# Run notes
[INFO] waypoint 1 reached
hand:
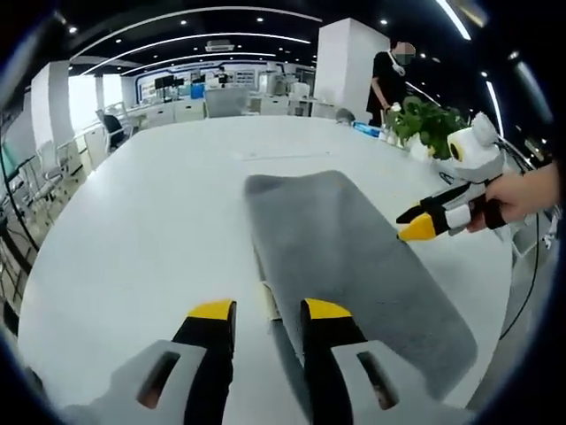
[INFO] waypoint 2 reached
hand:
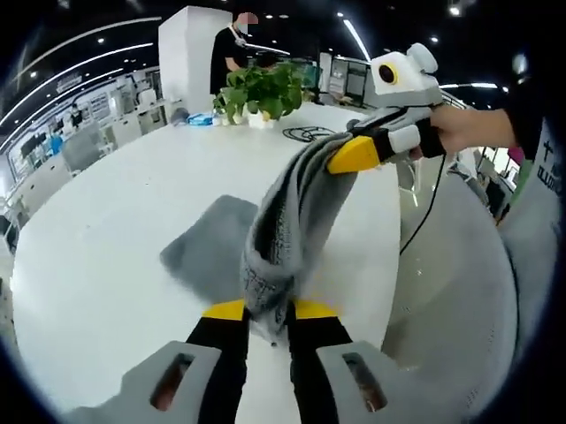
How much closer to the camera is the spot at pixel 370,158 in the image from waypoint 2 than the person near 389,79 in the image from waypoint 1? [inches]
37.9 inches
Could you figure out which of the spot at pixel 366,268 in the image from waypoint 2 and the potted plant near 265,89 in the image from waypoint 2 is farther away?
the potted plant near 265,89 in the image from waypoint 2
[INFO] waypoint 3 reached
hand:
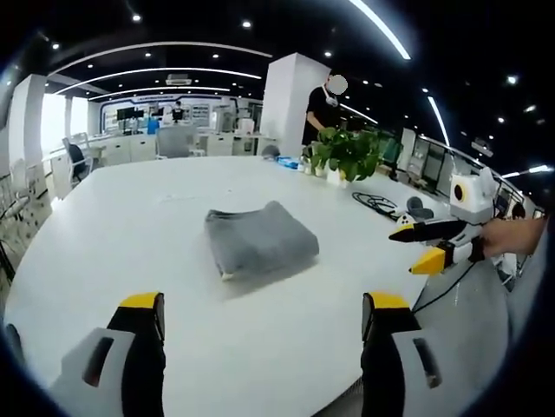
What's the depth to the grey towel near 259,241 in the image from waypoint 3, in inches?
12.0 inches
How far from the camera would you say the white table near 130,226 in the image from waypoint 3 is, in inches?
13.3 inches
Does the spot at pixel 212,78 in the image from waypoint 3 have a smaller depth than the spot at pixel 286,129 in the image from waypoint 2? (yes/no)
no
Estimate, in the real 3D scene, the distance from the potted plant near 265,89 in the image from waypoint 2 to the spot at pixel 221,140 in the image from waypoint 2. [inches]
10.1 inches
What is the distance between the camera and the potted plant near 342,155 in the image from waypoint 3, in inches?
28.9 inches
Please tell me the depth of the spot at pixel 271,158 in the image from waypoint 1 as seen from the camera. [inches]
16.0 inches
